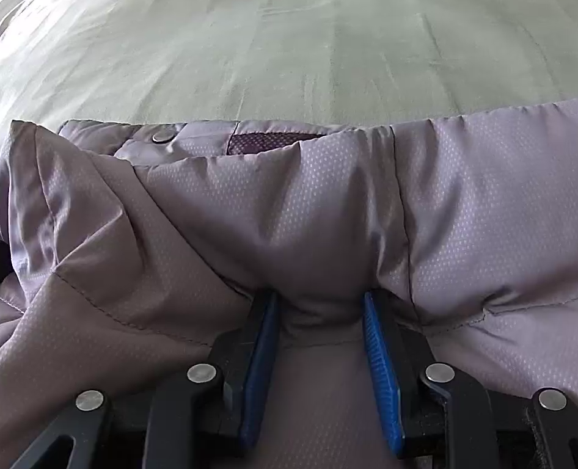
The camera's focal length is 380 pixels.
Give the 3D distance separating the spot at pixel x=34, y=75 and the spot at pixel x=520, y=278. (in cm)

Looks like 41.7 cm.

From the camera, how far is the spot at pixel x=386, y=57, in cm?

Around 21.0 cm.

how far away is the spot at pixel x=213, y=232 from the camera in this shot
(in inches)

About 4.5 in from the camera.

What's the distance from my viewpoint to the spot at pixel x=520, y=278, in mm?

I'd estimate 98 mm.

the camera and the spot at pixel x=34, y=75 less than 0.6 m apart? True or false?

True.

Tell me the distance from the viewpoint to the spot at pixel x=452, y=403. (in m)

Somewhere near 0.067 m.

